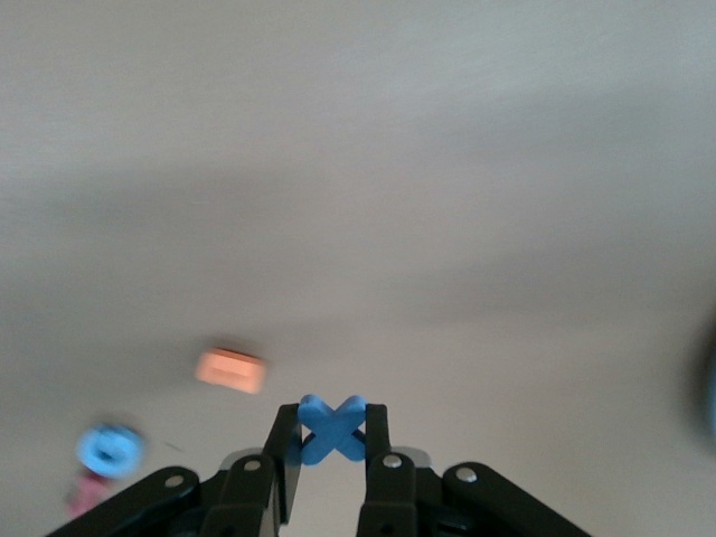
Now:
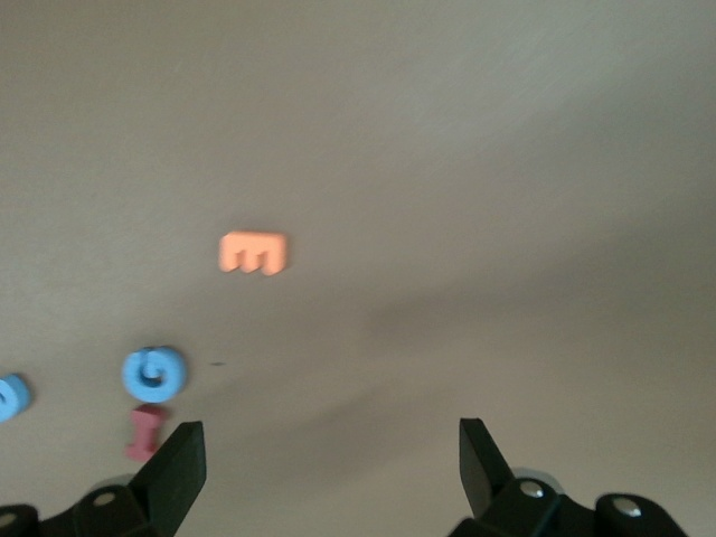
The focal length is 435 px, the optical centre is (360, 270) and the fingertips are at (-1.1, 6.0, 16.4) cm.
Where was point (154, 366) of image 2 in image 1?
[113, 444]
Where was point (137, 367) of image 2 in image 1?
[94, 443]
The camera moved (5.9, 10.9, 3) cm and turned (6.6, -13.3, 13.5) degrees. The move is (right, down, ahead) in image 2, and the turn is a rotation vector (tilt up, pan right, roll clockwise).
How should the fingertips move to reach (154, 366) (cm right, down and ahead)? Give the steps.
In image 1: (113, 444)
Lens distortion: small
Without the rotation = (113, 444) rotated by (-6.6, 13.3, -13.5) degrees = (272, 527)
Shift in y = 527 − 366 = 161 px
Pixels from centre = 527 − 270 = 257 px
Depth = (focal length × move down − pixels from centre × move ahead) ÷ shift = (435 × 10.9 − 257 × 3) ÷ 161 = (4741.5 − 771) ÷ 161 = 3970.5 ÷ 161 = 24.7 cm
Right of the camera = (x − centre x) × depth ÷ focal length = (154 − 360) × 24.7 ÷ 435 = -11.7 cm
Down from the camera = (y − centre y) × depth ÷ focal length = (366 − 270) × 24.7 ÷ 435 = 5.5 cm
Offset = (right, down, depth) − fingertips = (-11.7, 5.5, 24.7) − (-1.1, 6.0, 16.4) = (-10.6, -0.5, 8.3) cm
Between the fingers? no
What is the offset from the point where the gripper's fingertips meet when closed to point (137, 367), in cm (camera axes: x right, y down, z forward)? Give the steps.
In image 1: (94, 443)
Lens distortion: small
Without the rotation = (94, 443) rotated by (-6.6, 13.3, -13.5) degrees = (255, 528)
Shift in y = 528 − 367 = 161 px
Pixels from centre = 528 − 270 = 258 px
Depth = (focal length × move down − pixels from centre × move ahead) ÷ shift = (435 × 10.9 − 258 × 3) ÷ 161 = (4741.5 − 774) ÷ 161 = 3967.5 ÷ 161 = 24.6 cm
Right of the camera ≈ -12.7 cm
Down from the camera ≈ 5.6 cm
Offset = (right, down, depth) − fingertips = (-12.7, 5.6, 24.6) − (-1.1, 6.0, 16.4) = (-11.6, -0.4, 8.2) cm
Between the fingers? no
